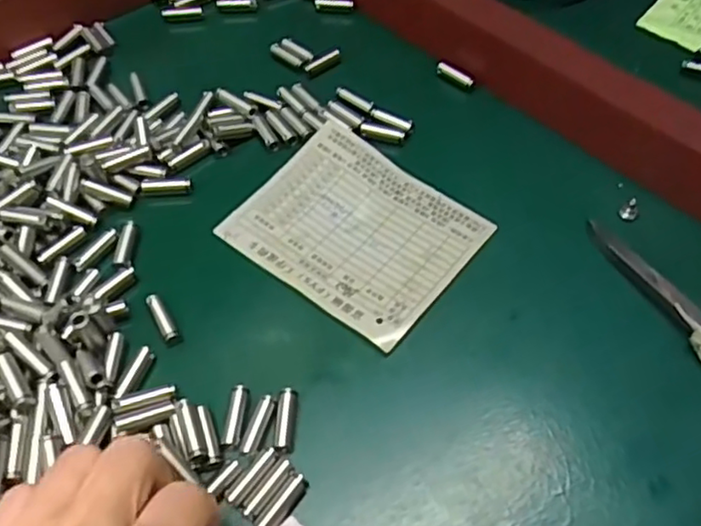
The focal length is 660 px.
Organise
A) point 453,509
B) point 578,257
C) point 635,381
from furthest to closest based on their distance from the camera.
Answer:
point 578,257 > point 635,381 > point 453,509

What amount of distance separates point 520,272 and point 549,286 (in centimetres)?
1.5

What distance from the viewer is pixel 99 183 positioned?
0.334 m

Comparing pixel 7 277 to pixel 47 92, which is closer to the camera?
pixel 7 277

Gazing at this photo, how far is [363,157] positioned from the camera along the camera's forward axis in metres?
0.344

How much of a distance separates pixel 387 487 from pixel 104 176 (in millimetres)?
206

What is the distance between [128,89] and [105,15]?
7.0 centimetres

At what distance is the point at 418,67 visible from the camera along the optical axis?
1.256ft

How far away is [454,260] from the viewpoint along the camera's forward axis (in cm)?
30.8

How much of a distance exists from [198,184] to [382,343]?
0.443 ft

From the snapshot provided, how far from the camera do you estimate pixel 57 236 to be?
32.4 cm

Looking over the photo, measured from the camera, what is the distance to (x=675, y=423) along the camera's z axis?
0.868 ft

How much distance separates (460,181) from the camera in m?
0.338

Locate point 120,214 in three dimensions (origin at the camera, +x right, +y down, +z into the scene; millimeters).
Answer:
(-115, -24, 334)

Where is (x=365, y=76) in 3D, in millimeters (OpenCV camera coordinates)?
(9, -108, 381)

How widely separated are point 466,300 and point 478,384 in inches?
1.57

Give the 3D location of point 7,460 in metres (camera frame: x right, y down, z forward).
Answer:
(-0.129, 0.074, 0.254)

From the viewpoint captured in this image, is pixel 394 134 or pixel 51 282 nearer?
pixel 51 282

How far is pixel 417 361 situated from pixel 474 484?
0.056 m

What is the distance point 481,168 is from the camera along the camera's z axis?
0.341 metres

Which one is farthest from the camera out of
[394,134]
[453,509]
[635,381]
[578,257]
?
[394,134]

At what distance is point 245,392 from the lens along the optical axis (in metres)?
0.275
